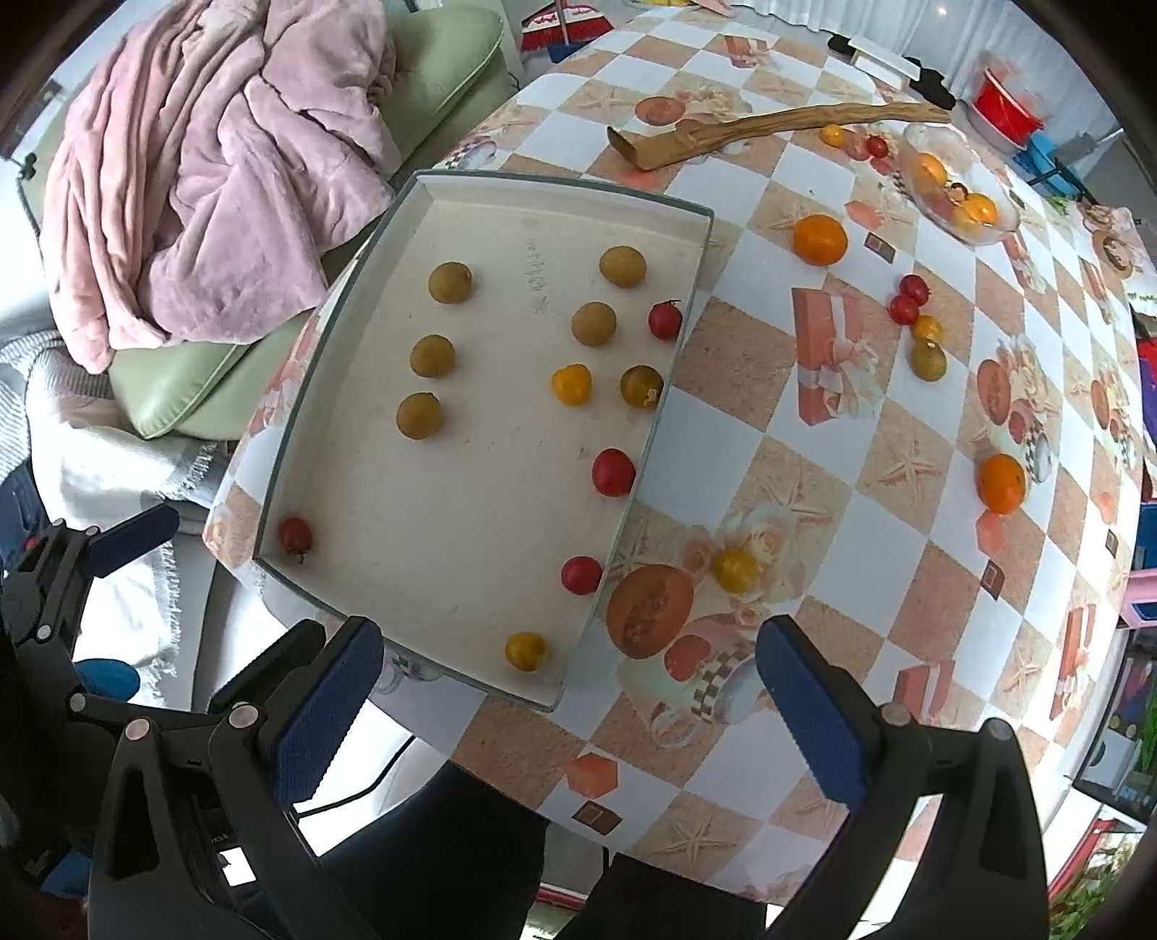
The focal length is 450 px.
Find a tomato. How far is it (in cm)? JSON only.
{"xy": [612, 471], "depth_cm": 22.2}
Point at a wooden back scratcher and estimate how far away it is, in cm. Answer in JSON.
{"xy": [656, 151], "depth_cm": 25.8}
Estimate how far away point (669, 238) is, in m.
0.249
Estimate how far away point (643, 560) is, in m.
0.234
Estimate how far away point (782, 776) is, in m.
0.203
